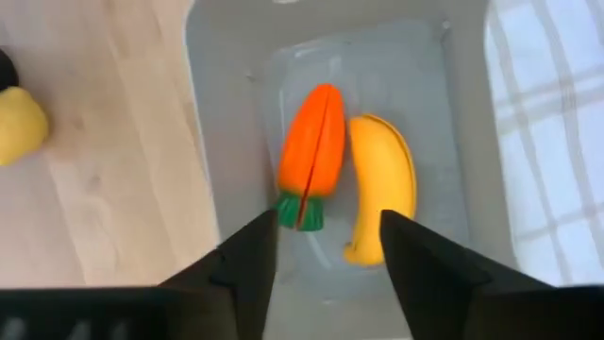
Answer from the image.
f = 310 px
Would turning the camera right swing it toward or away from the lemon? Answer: Away from
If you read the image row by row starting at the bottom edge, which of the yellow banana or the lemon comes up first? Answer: The yellow banana
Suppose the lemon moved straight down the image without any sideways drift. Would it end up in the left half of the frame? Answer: Yes
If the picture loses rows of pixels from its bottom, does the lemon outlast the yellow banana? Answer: Yes
